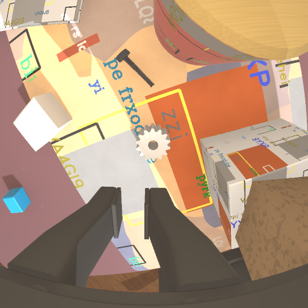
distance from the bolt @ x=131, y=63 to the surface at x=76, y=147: 9.7 centimetres.
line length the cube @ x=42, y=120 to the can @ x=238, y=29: 14.5 centimetres.
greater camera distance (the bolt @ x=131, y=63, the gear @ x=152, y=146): The gear.
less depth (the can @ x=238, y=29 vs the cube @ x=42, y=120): The can.
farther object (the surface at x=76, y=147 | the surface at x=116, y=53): The surface at x=76, y=147.
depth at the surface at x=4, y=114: 16.4 centimetres.
